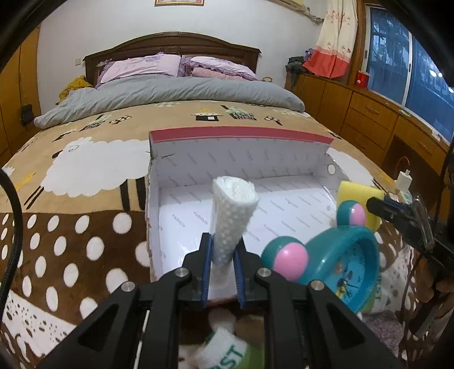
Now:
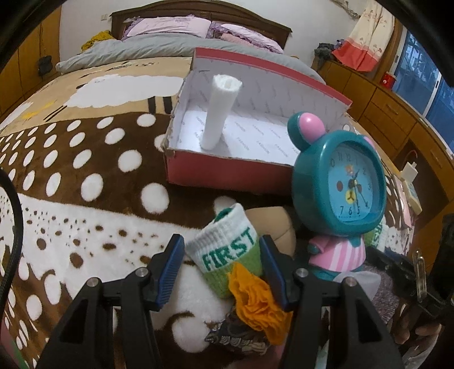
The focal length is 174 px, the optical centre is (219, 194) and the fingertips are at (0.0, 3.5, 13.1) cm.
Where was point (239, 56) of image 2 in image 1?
[204, 130]
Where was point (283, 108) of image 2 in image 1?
[262, 170]
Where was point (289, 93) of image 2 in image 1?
[266, 153]
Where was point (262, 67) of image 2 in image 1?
[232, 135]
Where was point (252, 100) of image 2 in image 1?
[227, 171]
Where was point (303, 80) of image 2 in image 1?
[280, 136]
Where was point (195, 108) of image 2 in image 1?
[167, 200]
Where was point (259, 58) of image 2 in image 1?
[228, 123]
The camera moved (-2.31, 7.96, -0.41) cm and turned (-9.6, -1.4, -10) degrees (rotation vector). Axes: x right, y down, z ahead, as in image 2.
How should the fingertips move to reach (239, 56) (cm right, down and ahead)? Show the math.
Same point in image 1: (204, 130)
Lens distortion: too large to triangulate
Estimated depth: about 17.9 cm
Right of the camera: about 2.6 cm
Down from the camera: about -18.5 cm
From the fingertips = (right, down, depth) - fingertips = (2.6, -18.5, 17.9) - (0.0, 3.5, 13.1) = (2.6, -22.0, 4.8) cm
Between the fingers? no
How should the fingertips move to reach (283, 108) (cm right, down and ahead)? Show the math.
Same point in image 1: (262, 170)
Lens distortion: too large to triangulate
Estimated depth: about 25.3 cm
Right of the camera: about 10.6 cm
Down from the camera: about -14.4 cm
From the fingertips = (right, down, depth) - fingertips = (10.6, -14.4, 25.3) - (0.0, 3.5, 13.1) = (10.6, -17.9, 12.2) cm
Between the fingers? no
